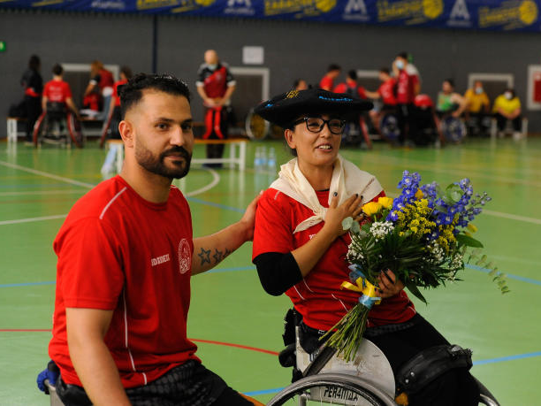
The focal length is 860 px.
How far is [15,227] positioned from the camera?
8.69 meters

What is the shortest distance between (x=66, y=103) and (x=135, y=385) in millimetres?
16467

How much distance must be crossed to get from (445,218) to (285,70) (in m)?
21.2

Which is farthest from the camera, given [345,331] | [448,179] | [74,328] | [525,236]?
[448,179]

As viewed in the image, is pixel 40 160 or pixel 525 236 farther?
pixel 40 160

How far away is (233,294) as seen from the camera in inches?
242

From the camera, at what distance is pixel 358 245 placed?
116 inches

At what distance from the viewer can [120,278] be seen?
2.34m

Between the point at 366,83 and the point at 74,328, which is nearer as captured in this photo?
the point at 74,328

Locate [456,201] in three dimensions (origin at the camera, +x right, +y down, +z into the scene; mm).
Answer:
(644, -6, 2975)

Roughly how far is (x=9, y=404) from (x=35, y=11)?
18297 millimetres

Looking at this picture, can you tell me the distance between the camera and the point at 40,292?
6.09m

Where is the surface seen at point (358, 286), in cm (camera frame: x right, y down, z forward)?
(30, 29, 298)

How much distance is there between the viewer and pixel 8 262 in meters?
7.05

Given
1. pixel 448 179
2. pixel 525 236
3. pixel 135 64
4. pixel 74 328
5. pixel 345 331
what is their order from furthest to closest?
pixel 135 64 > pixel 448 179 > pixel 525 236 > pixel 345 331 > pixel 74 328

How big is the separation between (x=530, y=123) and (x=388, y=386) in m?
26.1

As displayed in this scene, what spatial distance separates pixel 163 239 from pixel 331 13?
21788 millimetres

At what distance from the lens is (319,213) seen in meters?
3.19

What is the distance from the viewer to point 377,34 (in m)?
24.9

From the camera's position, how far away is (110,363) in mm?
2248

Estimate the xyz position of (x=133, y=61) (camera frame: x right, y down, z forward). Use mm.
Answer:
(-3475, -3600, 21990)

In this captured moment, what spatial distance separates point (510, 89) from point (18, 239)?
20.3 m

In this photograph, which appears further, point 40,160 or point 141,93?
point 40,160
